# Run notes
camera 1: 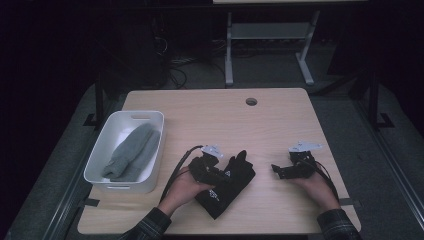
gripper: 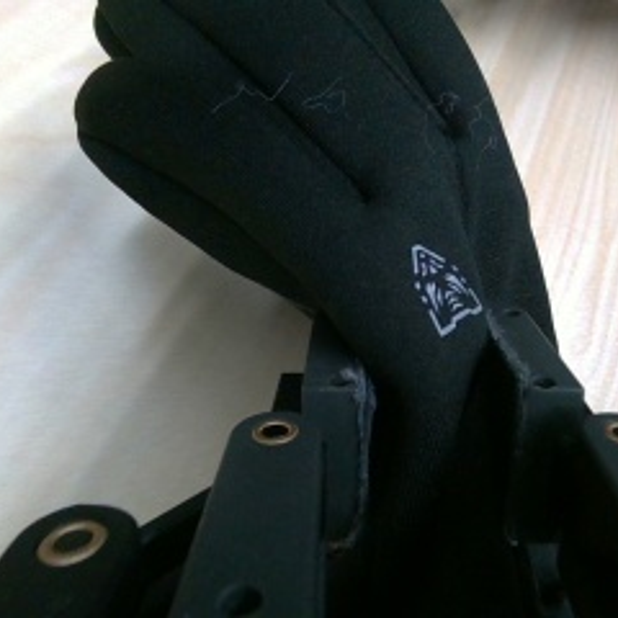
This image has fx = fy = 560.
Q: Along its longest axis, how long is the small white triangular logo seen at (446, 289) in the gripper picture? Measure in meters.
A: 0.014m
